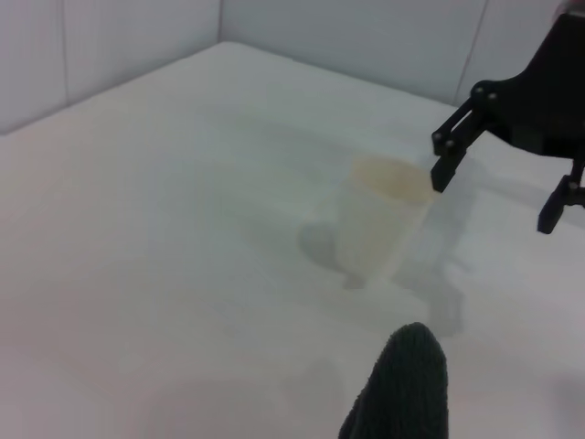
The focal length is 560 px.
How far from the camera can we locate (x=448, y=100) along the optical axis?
0.819 m

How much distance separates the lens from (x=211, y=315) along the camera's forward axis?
0.365 metres

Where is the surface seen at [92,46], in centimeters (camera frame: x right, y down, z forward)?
(-20.9, -19.0, 60.8)

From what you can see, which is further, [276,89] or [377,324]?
[276,89]

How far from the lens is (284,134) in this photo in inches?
24.85

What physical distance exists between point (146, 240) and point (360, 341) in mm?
174

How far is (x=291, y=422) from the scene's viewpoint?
1.009 feet

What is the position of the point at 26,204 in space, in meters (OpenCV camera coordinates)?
(-0.198, -0.013, 0.428)

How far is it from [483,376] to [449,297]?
78 mm

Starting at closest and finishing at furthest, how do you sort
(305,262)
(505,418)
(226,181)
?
1. (505,418)
2. (305,262)
3. (226,181)

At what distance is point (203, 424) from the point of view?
0.295 metres

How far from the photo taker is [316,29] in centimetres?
84.2

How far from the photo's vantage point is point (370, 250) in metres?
0.420

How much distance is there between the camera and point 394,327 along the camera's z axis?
15.39 inches

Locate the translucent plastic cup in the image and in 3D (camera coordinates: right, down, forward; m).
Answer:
(376, 228), at (0.066, 0.005, 0.411)

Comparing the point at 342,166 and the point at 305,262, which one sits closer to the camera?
the point at 305,262

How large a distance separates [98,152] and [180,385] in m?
0.279

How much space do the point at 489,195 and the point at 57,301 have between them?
0.447 m
